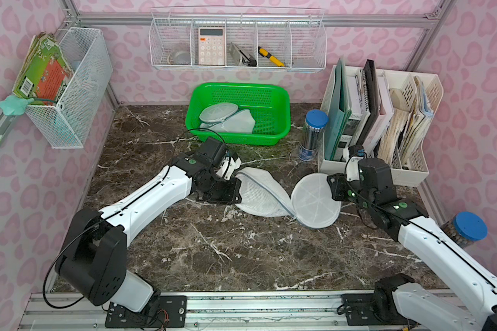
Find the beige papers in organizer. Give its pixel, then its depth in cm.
(408, 110), 93.0 cm
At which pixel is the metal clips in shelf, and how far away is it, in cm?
(240, 58), 90.9 cm
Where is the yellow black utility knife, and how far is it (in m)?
(262, 51), 1.006 m
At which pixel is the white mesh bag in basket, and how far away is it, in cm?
(221, 117), 108.2 cm
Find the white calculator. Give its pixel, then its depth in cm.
(211, 52), 96.4 cm
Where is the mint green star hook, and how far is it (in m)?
(12, 105), 0.639 m
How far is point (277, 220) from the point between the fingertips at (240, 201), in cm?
16.2
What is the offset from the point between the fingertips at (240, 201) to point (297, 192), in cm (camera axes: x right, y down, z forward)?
17.8, -0.8, 7.6
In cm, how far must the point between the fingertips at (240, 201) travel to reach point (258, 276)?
21.0
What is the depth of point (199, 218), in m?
0.915
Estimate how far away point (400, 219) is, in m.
0.565
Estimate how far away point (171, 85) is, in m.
1.204
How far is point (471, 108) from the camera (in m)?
0.869
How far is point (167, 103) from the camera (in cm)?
125.8
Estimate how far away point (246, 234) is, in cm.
87.9
